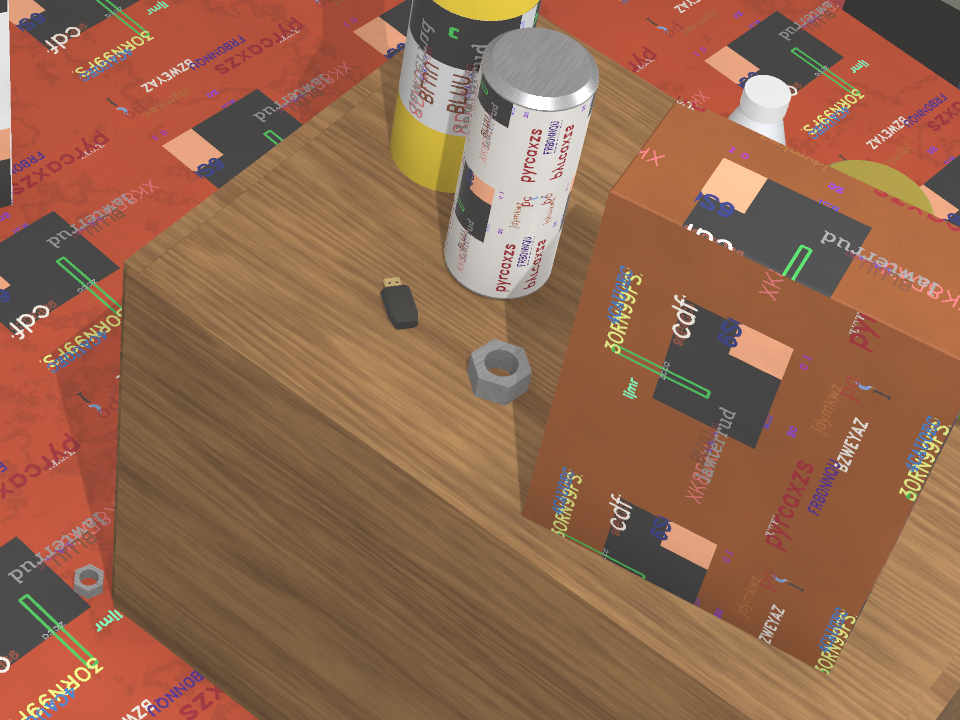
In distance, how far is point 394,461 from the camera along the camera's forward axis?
1016mm

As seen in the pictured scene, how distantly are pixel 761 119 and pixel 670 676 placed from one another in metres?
0.540

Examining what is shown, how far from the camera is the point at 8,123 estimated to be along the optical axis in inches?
55.39

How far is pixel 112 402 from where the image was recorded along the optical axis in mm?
1374

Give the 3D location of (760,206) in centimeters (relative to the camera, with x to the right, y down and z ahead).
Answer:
(10.6, -5.8, 85.3)

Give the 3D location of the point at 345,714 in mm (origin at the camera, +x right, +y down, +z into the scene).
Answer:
(-70, 185, 1182)

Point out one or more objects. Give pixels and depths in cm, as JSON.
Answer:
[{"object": "box", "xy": [753, 381], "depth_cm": 87.8}, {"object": "plug", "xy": [399, 304], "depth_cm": 106.7}]

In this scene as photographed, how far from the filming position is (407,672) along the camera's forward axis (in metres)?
1.116

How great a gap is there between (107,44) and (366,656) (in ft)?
1.998

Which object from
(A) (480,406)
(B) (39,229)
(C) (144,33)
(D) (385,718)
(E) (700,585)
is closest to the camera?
(E) (700,585)

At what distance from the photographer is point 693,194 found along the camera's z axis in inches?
33.56

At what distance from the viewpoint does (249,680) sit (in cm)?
122.9

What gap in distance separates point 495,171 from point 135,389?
22.9 centimetres

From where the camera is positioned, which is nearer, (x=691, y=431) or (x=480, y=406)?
(x=691, y=431)

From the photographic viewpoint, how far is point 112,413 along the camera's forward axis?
1369 millimetres

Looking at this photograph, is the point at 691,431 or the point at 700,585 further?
the point at 700,585

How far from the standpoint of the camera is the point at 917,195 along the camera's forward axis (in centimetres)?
101.2

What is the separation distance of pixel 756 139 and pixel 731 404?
0.105 m
